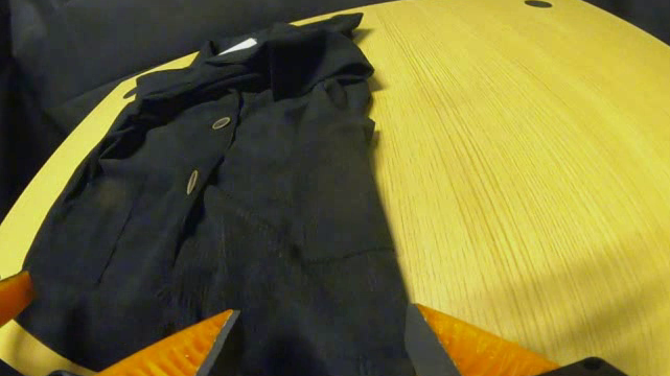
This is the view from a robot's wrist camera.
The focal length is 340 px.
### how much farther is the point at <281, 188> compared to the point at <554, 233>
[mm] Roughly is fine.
About 67 mm.

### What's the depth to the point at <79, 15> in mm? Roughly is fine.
About 640 mm.

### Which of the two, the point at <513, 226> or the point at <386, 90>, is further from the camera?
The point at <386, 90>.

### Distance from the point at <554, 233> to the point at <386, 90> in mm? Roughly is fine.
About 218 mm.

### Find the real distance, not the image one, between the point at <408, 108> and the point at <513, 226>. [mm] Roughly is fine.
About 155 mm.

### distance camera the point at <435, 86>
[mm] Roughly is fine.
About 305 mm.

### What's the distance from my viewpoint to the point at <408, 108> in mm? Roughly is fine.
About 286 mm.

